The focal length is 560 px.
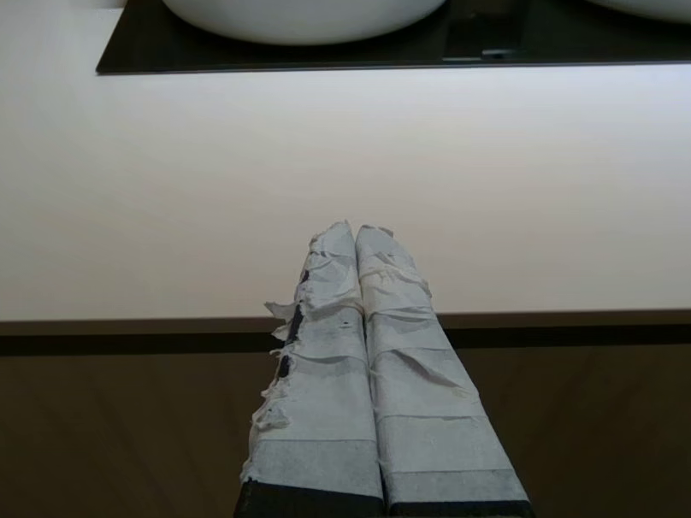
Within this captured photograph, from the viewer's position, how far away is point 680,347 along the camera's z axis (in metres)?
0.349

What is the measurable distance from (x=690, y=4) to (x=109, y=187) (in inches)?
20.90

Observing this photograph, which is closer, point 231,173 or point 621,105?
point 231,173

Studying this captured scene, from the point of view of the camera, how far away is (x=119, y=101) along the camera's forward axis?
1.446 feet

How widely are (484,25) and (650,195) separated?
258 millimetres

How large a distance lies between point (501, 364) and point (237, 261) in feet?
0.572

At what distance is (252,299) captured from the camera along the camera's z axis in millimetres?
307

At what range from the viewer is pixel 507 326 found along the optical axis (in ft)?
1.043

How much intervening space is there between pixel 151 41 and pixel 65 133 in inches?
5.90

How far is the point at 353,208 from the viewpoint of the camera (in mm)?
364

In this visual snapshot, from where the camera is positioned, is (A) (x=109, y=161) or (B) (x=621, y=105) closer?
(A) (x=109, y=161)

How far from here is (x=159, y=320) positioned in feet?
0.969

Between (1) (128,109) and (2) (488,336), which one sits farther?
(1) (128,109)

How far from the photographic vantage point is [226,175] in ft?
1.252

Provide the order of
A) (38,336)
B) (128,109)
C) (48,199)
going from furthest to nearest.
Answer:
(128,109), (48,199), (38,336)

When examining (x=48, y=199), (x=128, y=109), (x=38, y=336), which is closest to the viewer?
(x=38, y=336)

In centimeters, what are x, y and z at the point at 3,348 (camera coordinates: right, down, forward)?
(-19.6, 5.1, 30.0)

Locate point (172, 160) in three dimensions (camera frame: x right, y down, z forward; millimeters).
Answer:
(-124, -70, 390)

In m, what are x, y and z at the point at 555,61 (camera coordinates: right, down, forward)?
(0.185, -0.175, 0.509)

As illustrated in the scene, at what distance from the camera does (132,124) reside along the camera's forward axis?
41.9cm

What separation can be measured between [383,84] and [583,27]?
230 millimetres

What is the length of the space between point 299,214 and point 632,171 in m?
0.238

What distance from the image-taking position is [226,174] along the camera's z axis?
0.382 m
